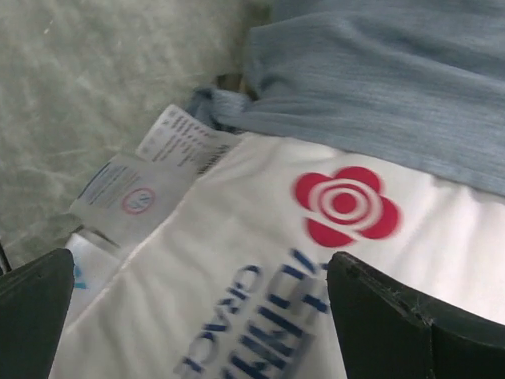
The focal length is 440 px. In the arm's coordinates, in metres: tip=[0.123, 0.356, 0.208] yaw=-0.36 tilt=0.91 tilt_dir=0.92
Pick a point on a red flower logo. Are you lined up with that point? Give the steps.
Red flower logo: pixel (345, 205)
Going straight down, the gripper lands at: (164, 243)
Error right in the picture ≈ 0.066 m
Error up in the picture ≈ 0.017 m
Picture right, in the arm's axes = (cos(yaw), sin(yaw)) = (cos(-0.36), sin(-0.36)) = (0.936, -0.352)
Picture up, in the arm's axes = (-sin(yaw), cos(yaw)) = (0.352, 0.936)
Move = error right × picture right + error up × picture up = 0.066 × (0.936, -0.352) + 0.017 × (0.352, 0.936) = (0.068, -0.007) m
New position = tip + move = (0.123, 0.356) + (0.068, -0.007) = (0.191, 0.349) m
Length of the move = √(0.068² + (-0.007)²) = 0.068 m
Lined up (within 0.02 m)? 0.068 ≥ 0.02, so no
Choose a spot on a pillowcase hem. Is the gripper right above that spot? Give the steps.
Pillowcase hem: pixel (465, 86)
Going straight down, the gripper lands at: (164, 243)
Error right in the picture ≈ 0.121 m
Error up in the picture ≈ 0.070 m
Picture right, in the arm's axes = (cos(yaw), sin(yaw)) = (cos(-0.36), sin(-0.36)) = (0.936, -0.352)
Picture up, in the arm's axes = (-sin(yaw), cos(yaw)) = (0.352, 0.936)
Move = error right × picture right + error up × picture up = 0.121 × (0.936, -0.352) + 0.070 × (0.352, 0.936) = (0.138, 0.023) m
New position = tip + move = (0.123, 0.356) + (0.138, 0.023) = (0.261, 0.379) m
Length of the move = √(0.138² + 0.023²) = 0.140 m
Lined up (within 0.02 m)? 0.140 ≥ 0.02, so no
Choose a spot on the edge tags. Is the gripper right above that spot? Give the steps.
Edge tags: pixel (150, 180)
Going straight down, the gripper lands at: (164, 243)
Error right in the picture ≈ 0.005 m (measured parallel to the ground, though from here the point appears left of the landing spot)
Error up in the picture ≈ 0.031 m
Picture right, in the arm's axes = (cos(yaw), sin(yaw)) = (cos(-0.36), sin(-0.36)) = (0.936, -0.352)
Picture up, in the arm's axes = (-sin(yaw), cos(yaw)) = (0.352, 0.936)
Move = error right × picture right + error up × picture up = 0.005 × (0.936, -0.352) + 0.031 × (0.352, 0.936) = (0.016, 0.027) m
New position = tip + move = (0.123, 0.356) + (0.016, 0.027) = (0.139, 0.383) m
Length of the move = √(0.016² + 0.027²) = 0.031 m
Lined up (within 0.02 m)? 0.031 ≥ 0.02, so no
